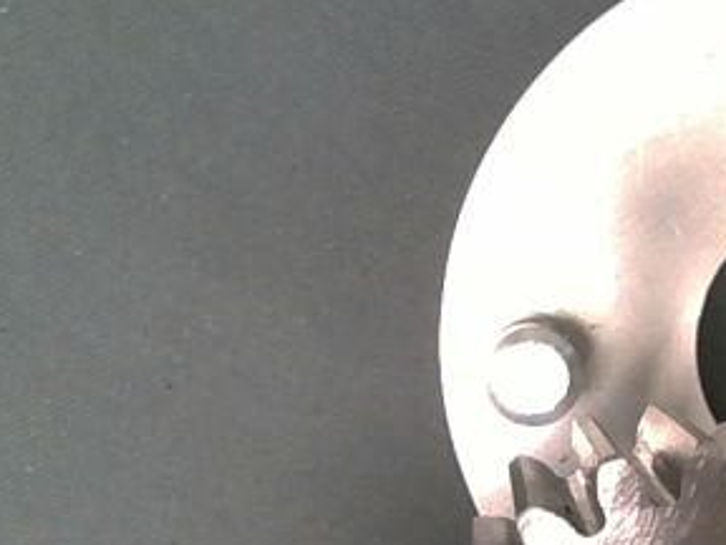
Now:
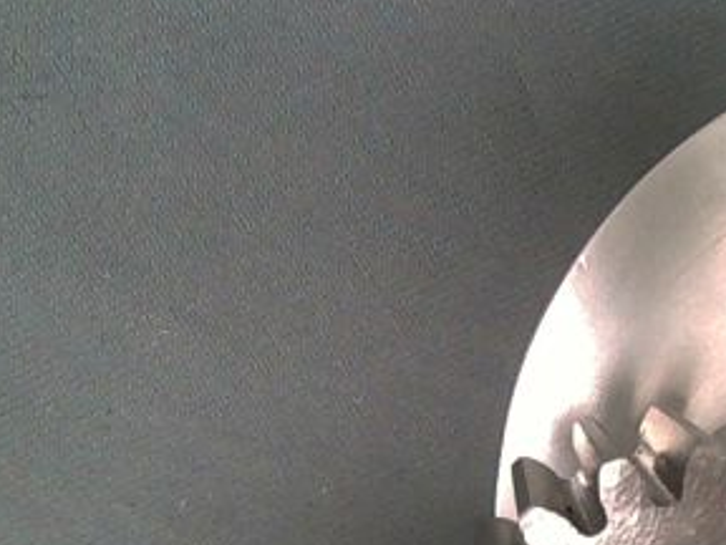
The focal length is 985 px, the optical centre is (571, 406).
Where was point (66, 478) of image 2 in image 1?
[94, 310]
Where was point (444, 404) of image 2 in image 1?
[402, 249]
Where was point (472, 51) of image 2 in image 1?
out of view
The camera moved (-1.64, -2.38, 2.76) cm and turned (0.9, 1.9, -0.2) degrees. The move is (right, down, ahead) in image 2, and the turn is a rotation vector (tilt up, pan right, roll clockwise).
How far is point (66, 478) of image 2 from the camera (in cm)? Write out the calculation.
In image 1: (94, 310)
Lens distortion: small
Without the rotation = (94, 310) rotated by (-0.9, -1.9, 0.2) degrees = (54, 322)
Parallax in y = 322 - 478 = -156 px
Pixels from centre = 322 - 406 = -84 px
Depth = (focal length * move down - pixels from centre * move ahead) / parallax = (985 * (-2.38) - (-84) * 2.76) / (-156) = (-2344.3 - (-231.84)) / (-156) = -2112.46 / (-156) = 13.5 cm
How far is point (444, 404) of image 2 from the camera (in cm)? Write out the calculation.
In image 1: (402, 249)
Lens distortion: small
Without the rotation = (402, 249) rotated by (-0.9, -1.9, 0.2) degrees = (369, 263)
Parallax in y = 263 - 404 = -141 px
Pixels from centre = 263 - 406 = -143 px
Depth = (focal length * move down - pixels from centre * move ahead) / parallax = (985 * (-2.38) - (-143) * 2.76) / (-141) = (-2344.3 - (-394.68)) / (-141) = -1949.62 / (-141) = 13.8 cm
